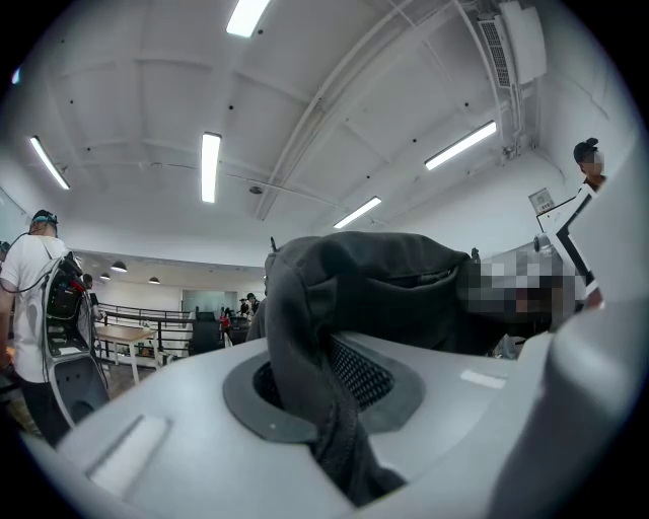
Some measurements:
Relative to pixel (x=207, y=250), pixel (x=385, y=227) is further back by 1.33 m.
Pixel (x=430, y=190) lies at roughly 2.89 m from the camera.
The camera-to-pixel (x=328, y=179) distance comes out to 2.94 m.
